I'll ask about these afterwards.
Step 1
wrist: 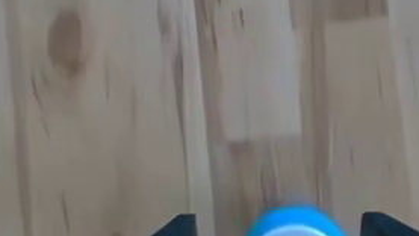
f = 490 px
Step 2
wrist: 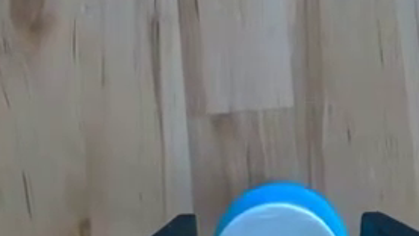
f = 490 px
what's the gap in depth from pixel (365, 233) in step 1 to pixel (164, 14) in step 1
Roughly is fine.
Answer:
5 inches
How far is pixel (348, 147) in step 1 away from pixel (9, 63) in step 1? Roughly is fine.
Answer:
7 inches
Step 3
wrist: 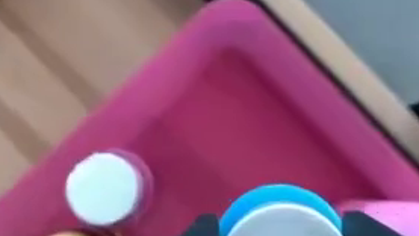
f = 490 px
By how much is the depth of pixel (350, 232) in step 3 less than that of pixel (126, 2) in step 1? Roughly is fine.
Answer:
6 inches
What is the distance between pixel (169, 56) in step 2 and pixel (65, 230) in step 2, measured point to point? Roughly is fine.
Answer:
3 inches
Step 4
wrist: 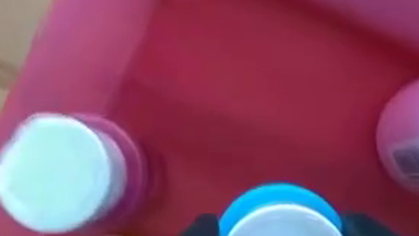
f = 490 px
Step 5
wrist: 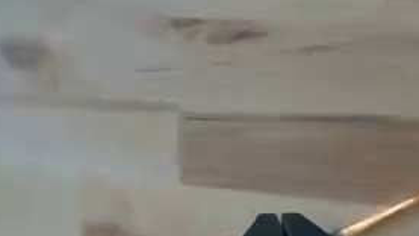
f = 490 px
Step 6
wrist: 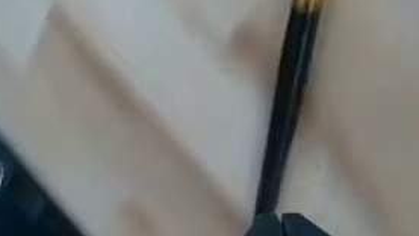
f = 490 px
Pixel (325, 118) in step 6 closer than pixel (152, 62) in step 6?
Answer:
yep
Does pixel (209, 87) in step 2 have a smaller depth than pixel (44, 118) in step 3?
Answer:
yep
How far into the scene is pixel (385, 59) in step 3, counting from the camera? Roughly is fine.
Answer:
47 inches
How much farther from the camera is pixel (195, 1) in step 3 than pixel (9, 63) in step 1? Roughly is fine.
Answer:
2 inches
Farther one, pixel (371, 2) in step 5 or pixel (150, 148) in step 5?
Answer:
pixel (150, 148) in step 5
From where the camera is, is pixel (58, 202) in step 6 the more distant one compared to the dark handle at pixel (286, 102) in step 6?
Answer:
yep
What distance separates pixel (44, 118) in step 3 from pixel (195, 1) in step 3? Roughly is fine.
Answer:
4 inches
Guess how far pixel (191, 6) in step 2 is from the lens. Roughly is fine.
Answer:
8 inches
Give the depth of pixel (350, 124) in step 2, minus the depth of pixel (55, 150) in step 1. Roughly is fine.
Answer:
-2 inches
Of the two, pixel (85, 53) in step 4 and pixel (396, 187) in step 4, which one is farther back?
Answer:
pixel (396, 187) in step 4
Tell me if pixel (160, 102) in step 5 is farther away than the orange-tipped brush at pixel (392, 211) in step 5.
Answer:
yep
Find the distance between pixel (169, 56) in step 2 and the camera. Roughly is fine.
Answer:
8 inches
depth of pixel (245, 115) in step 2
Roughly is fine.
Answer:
8 inches
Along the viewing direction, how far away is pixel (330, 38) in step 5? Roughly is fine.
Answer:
9 inches
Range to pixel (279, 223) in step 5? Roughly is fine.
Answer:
4 inches
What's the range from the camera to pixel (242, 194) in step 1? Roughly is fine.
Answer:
9 inches
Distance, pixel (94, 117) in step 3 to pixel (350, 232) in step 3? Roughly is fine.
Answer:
6 inches
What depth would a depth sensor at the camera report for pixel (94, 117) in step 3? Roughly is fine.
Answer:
9 inches
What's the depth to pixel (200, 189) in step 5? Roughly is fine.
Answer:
11 inches
